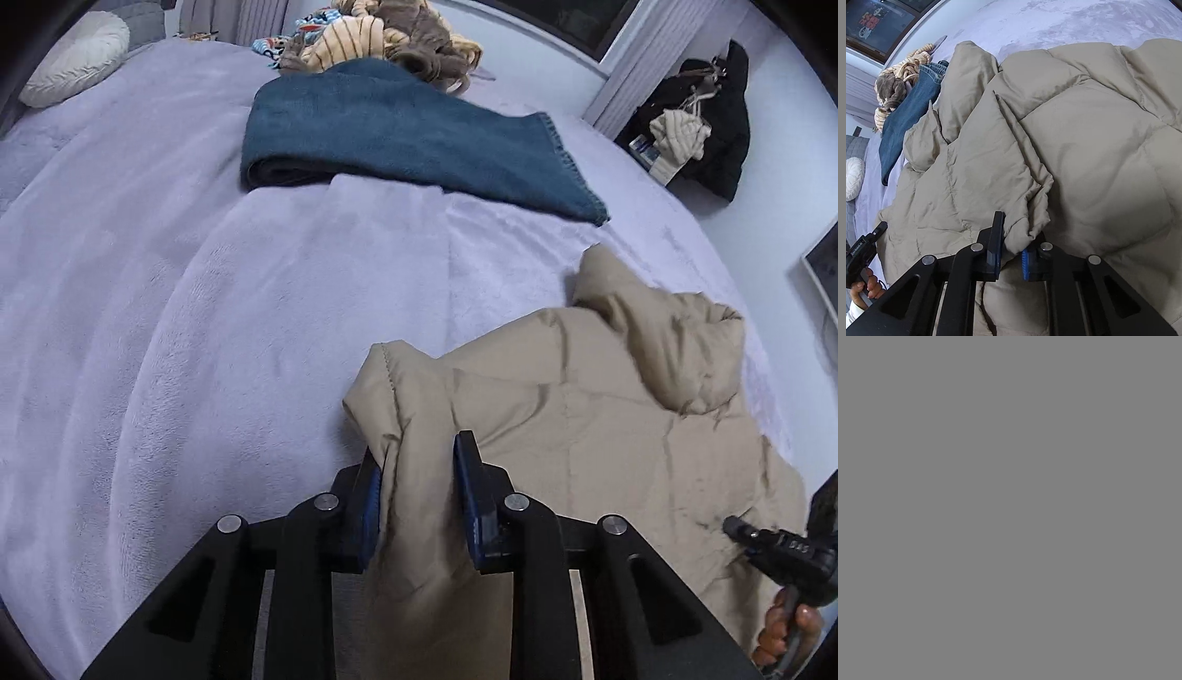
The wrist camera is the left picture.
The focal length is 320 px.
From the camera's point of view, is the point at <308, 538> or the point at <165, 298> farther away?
The point at <165, 298>

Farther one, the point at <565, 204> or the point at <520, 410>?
The point at <565, 204>

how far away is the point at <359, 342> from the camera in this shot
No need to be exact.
167 mm

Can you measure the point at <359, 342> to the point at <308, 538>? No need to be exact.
116 mm

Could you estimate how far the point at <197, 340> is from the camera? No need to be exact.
126 mm

